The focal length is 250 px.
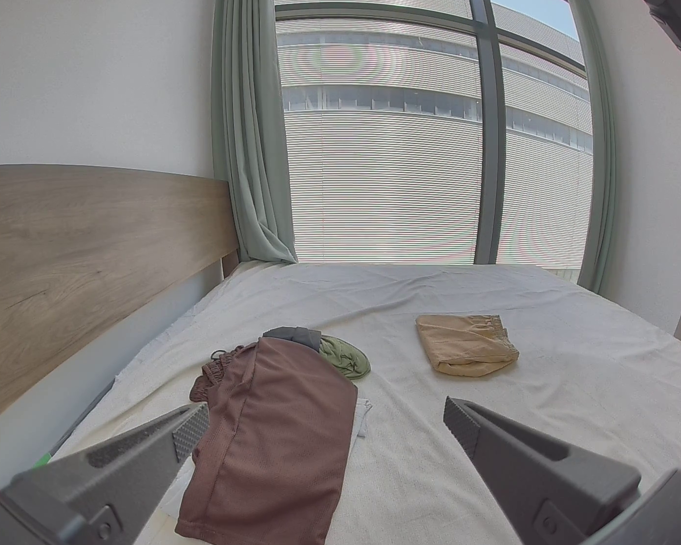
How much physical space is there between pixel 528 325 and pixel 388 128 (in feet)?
4.21

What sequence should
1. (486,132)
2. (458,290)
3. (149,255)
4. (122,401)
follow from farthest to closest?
(486,132) > (458,290) > (149,255) > (122,401)

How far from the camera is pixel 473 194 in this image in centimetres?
157.7

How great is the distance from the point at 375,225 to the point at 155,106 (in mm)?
1277

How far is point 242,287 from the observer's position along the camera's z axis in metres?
1.02

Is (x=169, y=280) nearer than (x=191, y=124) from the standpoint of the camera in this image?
Yes

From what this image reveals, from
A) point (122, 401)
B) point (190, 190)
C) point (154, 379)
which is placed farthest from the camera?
point (190, 190)

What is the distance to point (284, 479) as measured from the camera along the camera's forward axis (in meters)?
0.26

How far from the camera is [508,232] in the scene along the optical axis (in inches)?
61.64

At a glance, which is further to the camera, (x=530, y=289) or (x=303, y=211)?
(x=303, y=211)

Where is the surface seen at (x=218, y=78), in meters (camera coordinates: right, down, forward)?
(-0.657, -1.085, 1.098)

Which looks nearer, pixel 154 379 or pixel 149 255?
pixel 154 379

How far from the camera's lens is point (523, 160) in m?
1.44

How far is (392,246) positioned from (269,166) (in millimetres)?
878

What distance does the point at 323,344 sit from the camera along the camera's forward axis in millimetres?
582

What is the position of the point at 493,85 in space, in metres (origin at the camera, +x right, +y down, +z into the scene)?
(1.008, -1.206, 1.284)

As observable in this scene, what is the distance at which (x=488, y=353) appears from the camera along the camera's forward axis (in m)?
0.54

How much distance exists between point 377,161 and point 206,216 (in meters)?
1.01

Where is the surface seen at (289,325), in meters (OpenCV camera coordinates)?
(-0.150, 0.157, 0.733)

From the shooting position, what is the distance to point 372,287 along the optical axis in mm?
1075

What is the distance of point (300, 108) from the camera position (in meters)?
1.31

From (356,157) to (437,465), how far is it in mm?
1481

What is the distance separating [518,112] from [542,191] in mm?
568
